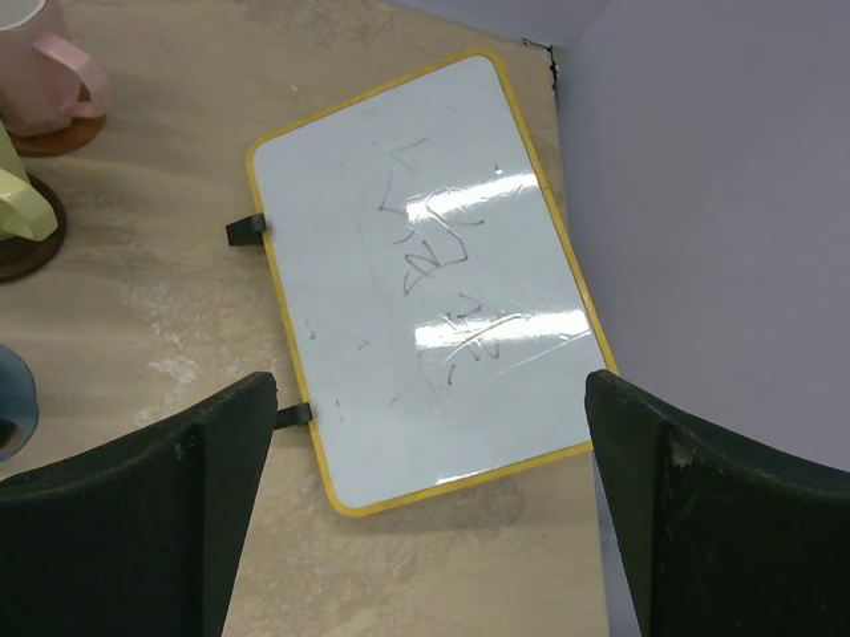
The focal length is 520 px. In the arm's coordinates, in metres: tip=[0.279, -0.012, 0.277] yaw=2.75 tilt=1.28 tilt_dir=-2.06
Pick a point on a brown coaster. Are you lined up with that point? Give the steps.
Brown coaster: pixel (21, 255)
Where the gripper would land if it went straight down: (318, 466)
Offset right in the image ~ -0.212 m
Offset up in the image ~ 0.132 m
Image right, in the arm's axes = (cos(yaw), sin(yaw)) = (cos(2.75), sin(2.75)) = (-0.924, 0.382)
Image up, in the arm's axes = (-sin(yaw), cos(yaw)) = (-0.382, -0.924)
Move = offset right * image right + offset up * image up = -0.212 * (-0.924, 0.382) + 0.132 * (-0.382, -0.924) = (0.145, -0.203) m
Target = tip + move = (0.279, -0.012) + (0.145, -0.203) = (0.424, -0.215) m
Length of the move = sqrt(0.145**2 + (-0.203)**2) = 0.249 m
Lined up (within 0.02 m)? 0.249 >= 0.02, so no
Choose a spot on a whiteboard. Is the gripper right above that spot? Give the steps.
Whiteboard: pixel (446, 344)
Where the gripper would land if it went straight down: (318, 466)
Offset right in the image ~ 0.073 m
Offset up in the image ~ 0.078 m
Image right, in the arm's axes = (cos(yaw), sin(yaw)) = (cos(2.75), sin(2.75)) = (-0.924, 0.382)
Image up, in the arm's axes = (-sin(yaw), cos(yaw)) = (-0.382, -0.924)
Move = offset right * image right + offset up * image up = 0.073 * (-0.924, 0.382) + 0.078 * (-0.382, -0.924) = (-0.097, -0.044) m
Target = tip + move = (0.279, -0.012) + (-0.097, -0.044) = (0.182, -0.056) m
Length of the move = sqrt((-0.097)**2 + (-0.044)**2) = 0.107 m
Lined up (within 0.02 m)? 0.107 >= 0.02, so no
